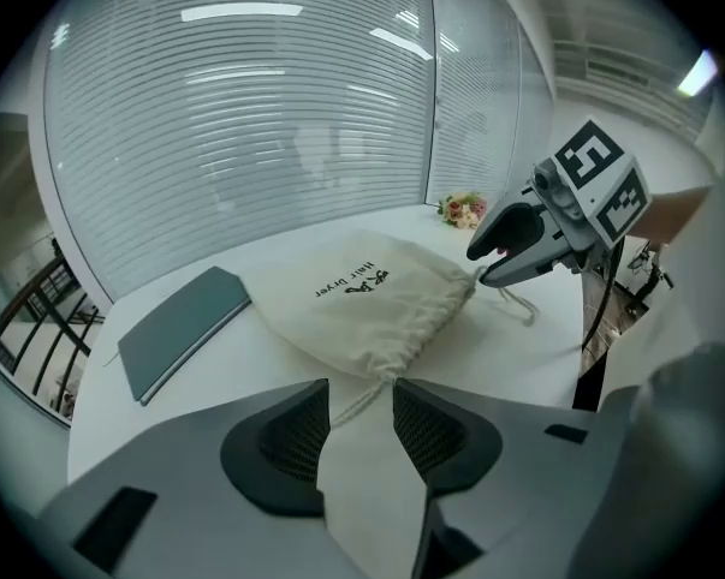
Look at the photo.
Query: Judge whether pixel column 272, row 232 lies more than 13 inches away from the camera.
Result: Yes.
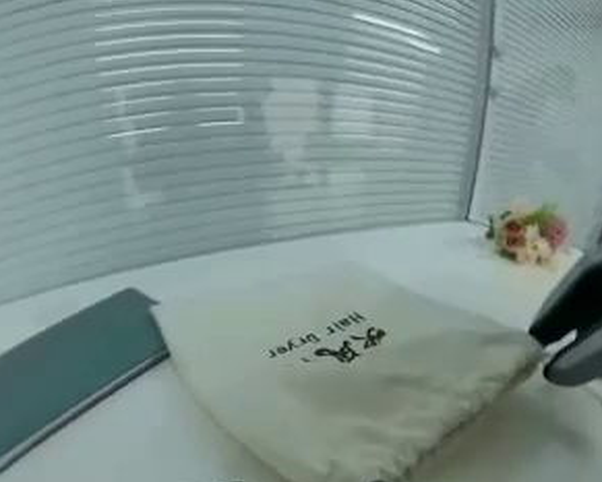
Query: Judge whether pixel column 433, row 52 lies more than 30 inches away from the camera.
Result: No.
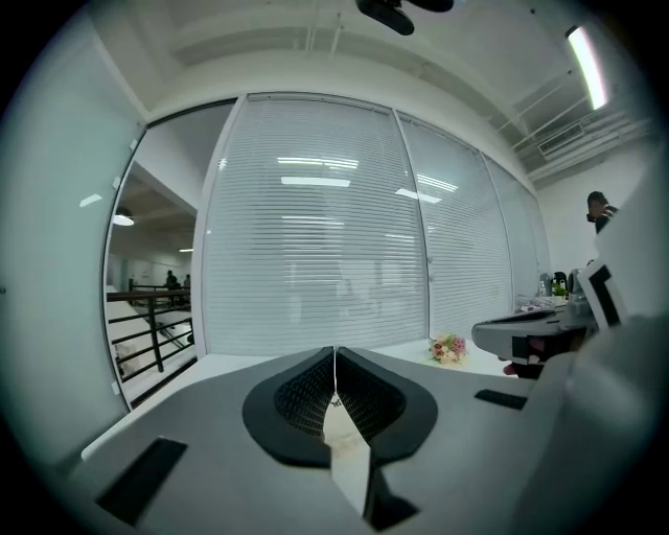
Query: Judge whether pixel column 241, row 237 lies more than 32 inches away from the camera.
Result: No.
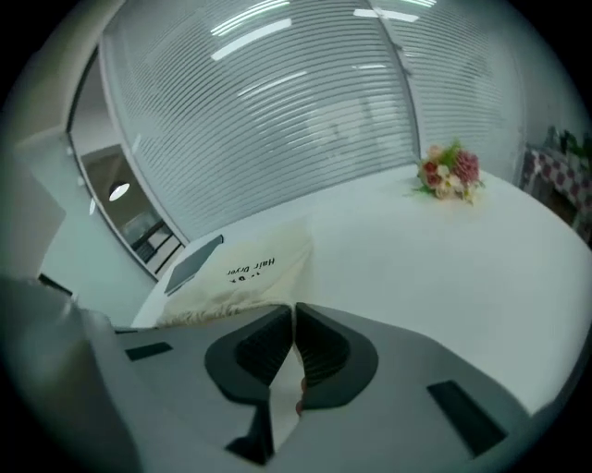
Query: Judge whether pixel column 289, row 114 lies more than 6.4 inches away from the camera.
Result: Yes.
